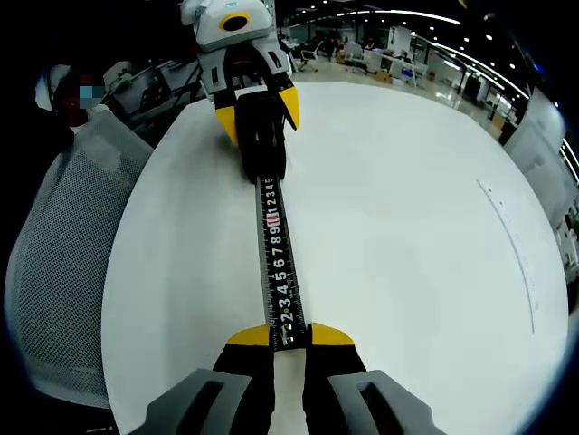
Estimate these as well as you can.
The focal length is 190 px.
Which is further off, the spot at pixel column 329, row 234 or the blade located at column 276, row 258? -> the spot at pixel column 329, row 234
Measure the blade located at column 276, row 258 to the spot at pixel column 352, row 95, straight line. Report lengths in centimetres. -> around 38.2 cm
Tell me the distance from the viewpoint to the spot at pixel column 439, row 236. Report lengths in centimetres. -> around 15.5 cm
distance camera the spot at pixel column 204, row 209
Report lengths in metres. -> around 0.181 m
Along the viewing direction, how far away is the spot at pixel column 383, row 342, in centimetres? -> around 11.5 cm
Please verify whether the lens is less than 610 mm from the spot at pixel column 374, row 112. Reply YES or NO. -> YES
